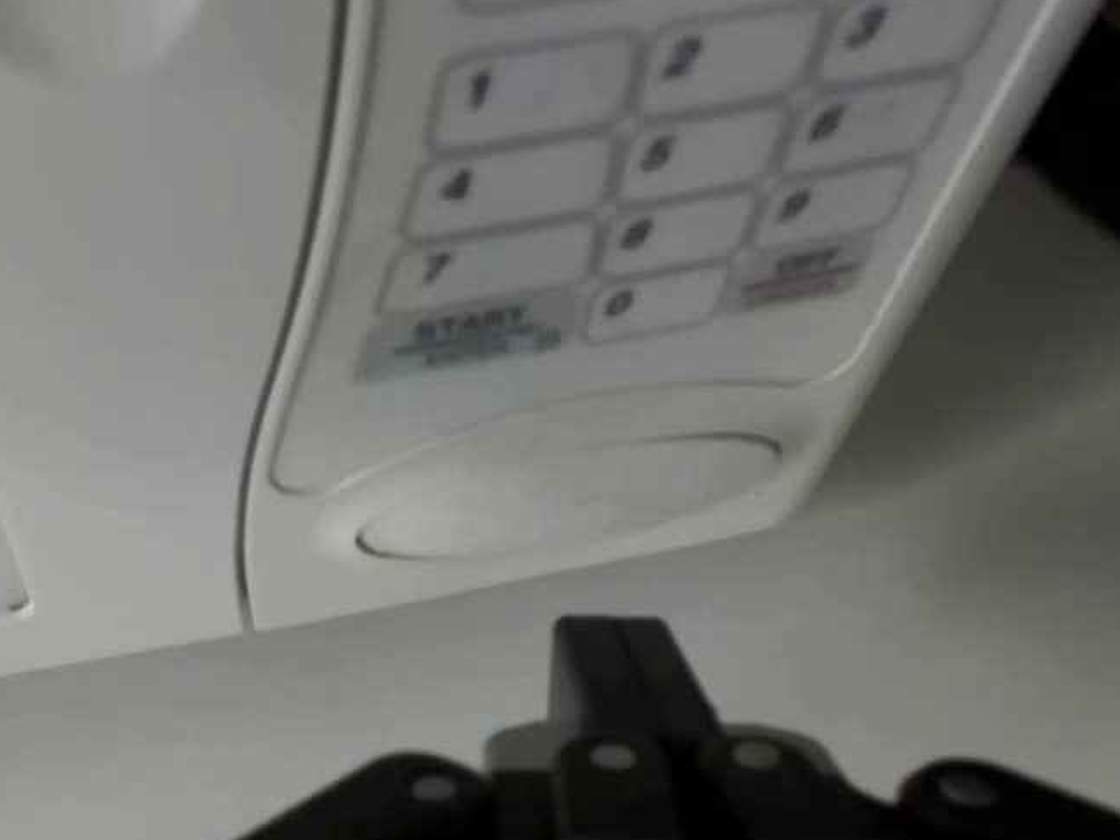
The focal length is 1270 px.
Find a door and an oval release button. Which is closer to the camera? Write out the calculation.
Door: pixel (73, 336), depth ≈ 13.4 cm
Oval release button: pixel (577, 494), depth ≈ 18.3 cm
Compare the depths: 13.4 < 18.3
Answer: door
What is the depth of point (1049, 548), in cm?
24.1
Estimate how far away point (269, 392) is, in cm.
15.1
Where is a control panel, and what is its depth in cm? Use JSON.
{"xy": [625, 234], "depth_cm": 14.0}
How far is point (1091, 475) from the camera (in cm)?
24.8
